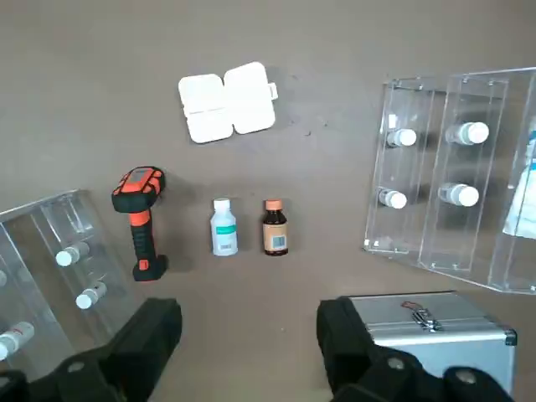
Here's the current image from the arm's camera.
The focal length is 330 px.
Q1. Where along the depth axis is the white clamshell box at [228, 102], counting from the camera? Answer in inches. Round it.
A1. around 22 in

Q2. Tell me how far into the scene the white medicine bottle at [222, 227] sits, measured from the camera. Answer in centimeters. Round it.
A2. around 57 cm

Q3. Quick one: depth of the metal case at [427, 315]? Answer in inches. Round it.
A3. around 22 in

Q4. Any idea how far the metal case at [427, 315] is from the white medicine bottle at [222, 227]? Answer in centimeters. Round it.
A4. around 38 cm

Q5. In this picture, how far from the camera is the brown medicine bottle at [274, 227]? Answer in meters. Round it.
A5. around 0.57 m

